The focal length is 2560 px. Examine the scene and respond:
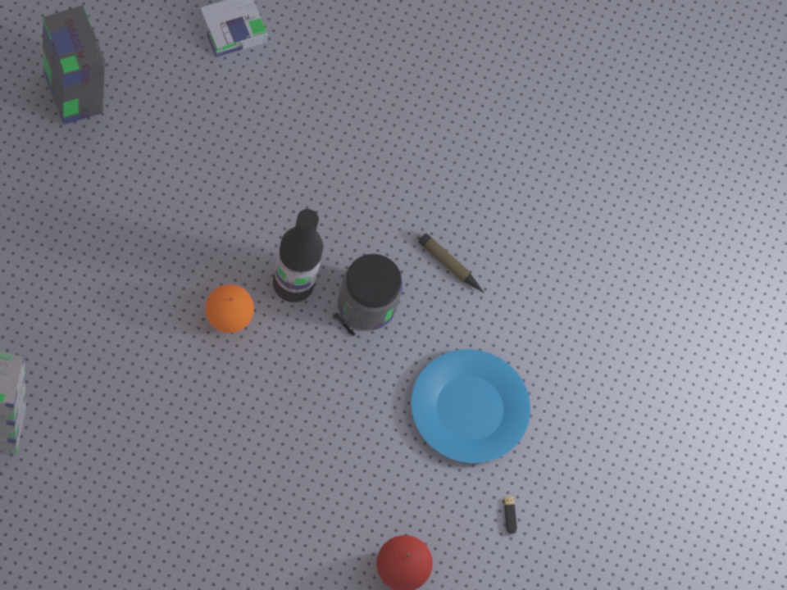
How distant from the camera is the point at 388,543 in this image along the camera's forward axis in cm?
348.5

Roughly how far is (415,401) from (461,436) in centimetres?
8.3

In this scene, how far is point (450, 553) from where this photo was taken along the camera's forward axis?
3550mm

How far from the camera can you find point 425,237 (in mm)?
3704

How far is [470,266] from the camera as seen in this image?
371.6 centimetres

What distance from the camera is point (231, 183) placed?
3.72 metres

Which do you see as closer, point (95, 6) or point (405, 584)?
point (405, 584)

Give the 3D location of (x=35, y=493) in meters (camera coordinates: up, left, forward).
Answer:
(-0.273, 0.491, 3.510)

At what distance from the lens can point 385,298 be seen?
357.4 centimetres

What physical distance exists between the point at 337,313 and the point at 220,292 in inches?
6.94

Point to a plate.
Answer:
[470,406]

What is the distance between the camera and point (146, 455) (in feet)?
11.65

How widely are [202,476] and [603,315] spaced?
633 millimetres

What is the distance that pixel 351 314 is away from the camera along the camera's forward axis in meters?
3.62

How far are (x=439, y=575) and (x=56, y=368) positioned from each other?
608 mm

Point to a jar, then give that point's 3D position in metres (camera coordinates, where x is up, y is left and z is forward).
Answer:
[370, 292], at (0.004, 0.033, 3.575)

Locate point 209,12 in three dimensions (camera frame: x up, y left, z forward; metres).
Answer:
(0.418, 0.273, 3.787)
